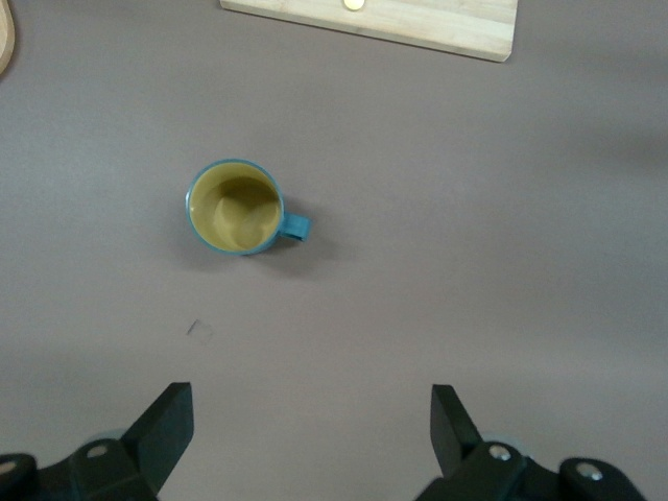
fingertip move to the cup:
100 millimeters to the left, 88 millimeters up, 282 millimeters forward.
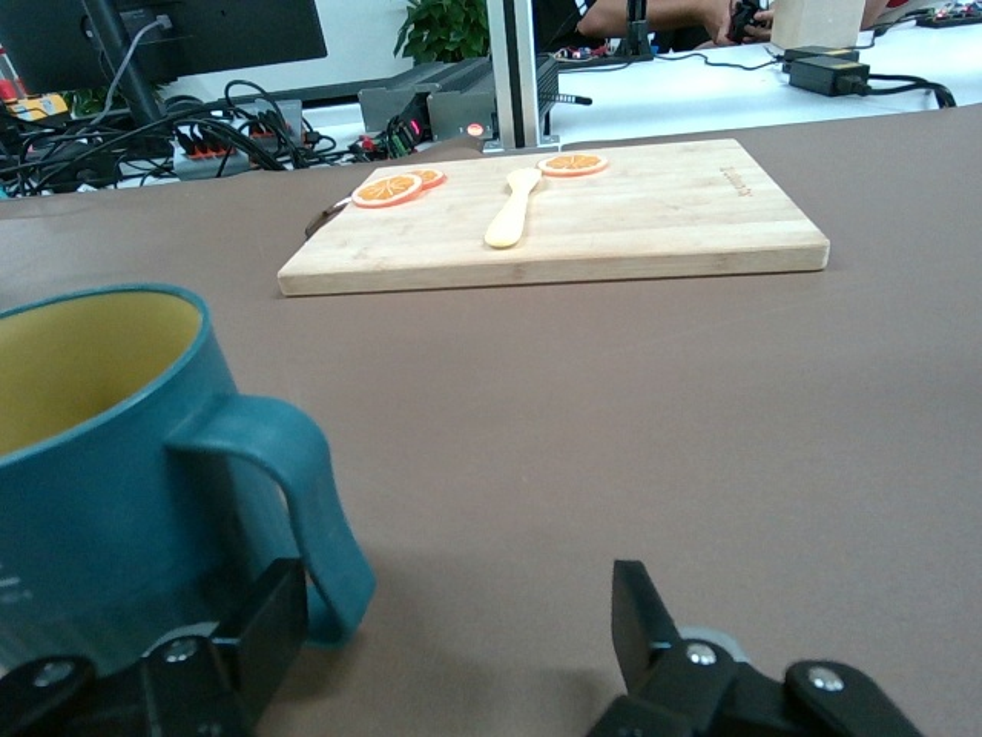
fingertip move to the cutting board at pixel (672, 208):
128 millimeters to the right, 153 millimeters up, 245 millimeters forward.
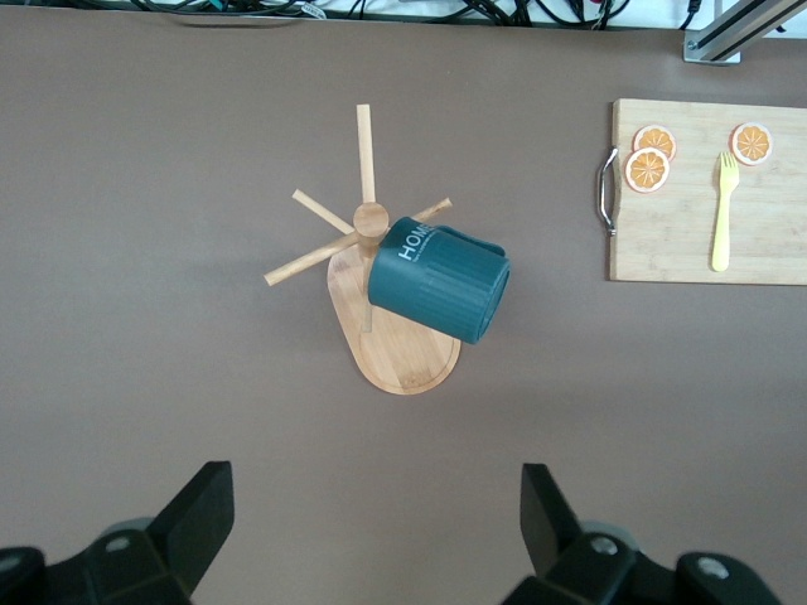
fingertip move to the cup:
32 millimeters to the right, 67 millimeters up, 220 millimeters forward.
